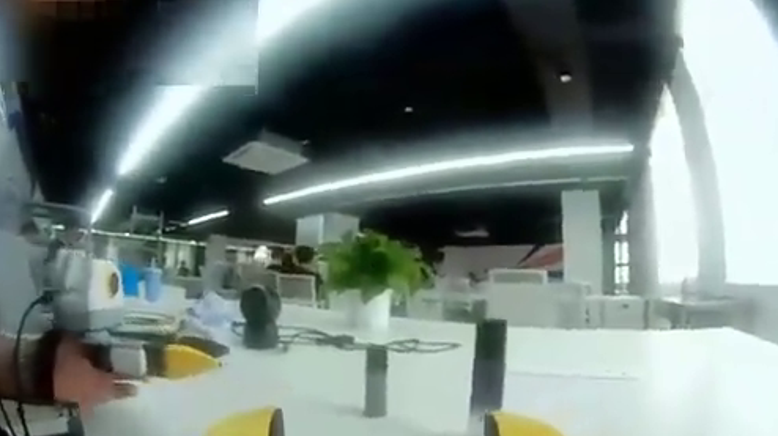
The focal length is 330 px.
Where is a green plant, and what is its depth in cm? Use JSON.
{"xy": [369, 262], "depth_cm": 100.4}
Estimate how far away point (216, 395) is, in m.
0.36
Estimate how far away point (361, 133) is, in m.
3.59
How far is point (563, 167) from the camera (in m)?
4.07
